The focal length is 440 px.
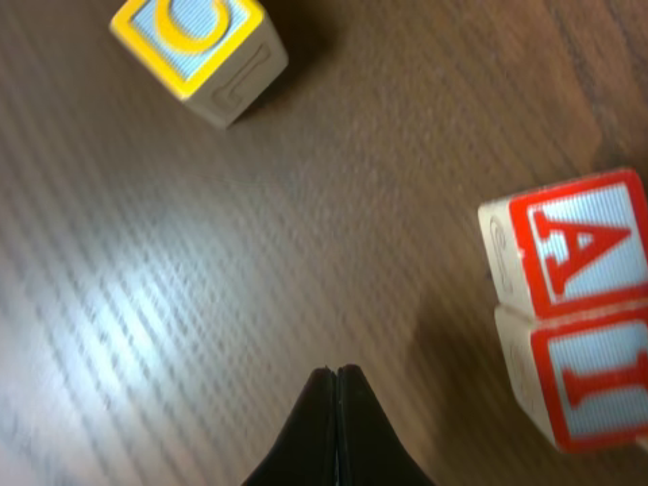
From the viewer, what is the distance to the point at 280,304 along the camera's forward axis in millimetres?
137

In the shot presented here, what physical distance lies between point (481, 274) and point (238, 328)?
0.251ft

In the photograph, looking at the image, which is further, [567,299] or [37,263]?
[37,263]

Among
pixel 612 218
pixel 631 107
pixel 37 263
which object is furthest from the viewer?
pixel 37 263

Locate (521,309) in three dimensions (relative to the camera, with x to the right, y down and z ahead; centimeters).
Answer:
(4.9, 1.7, 10.8)

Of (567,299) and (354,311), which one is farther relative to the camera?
(354,311)

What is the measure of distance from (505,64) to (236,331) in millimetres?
115

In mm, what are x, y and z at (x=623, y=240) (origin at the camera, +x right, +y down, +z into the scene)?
(67, 0, 97)

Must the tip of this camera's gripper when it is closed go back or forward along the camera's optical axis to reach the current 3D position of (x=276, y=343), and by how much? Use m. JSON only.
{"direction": "forward", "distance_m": 0.042}

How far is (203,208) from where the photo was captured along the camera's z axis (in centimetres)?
13.9

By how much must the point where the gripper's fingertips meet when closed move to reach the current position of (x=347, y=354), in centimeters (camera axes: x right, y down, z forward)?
(0.6, 0.0, 4.0)

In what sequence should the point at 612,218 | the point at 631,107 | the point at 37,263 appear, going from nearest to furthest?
the point at 612,218
the point at 631,107
the point at 37,263

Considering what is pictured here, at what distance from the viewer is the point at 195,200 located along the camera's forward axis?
14.0 centimetres

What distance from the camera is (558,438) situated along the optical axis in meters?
0.098

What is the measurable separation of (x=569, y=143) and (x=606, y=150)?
11mm

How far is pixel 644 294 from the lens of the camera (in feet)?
0.315

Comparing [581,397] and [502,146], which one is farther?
[502,146]

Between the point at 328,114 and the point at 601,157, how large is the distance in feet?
0.265

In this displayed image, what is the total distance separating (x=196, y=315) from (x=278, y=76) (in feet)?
0.261

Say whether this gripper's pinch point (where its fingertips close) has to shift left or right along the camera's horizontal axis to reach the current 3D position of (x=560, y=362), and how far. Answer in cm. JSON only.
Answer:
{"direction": "right", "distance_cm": 5.3}

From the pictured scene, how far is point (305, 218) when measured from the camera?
0.136m

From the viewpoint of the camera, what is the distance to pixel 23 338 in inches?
5.81

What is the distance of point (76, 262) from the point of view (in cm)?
14.5

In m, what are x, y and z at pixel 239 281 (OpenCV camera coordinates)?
(-0.026, 0.012, 0.138)

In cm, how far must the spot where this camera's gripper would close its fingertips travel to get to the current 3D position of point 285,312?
4.6

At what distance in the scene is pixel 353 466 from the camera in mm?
58

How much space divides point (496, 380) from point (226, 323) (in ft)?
0.276
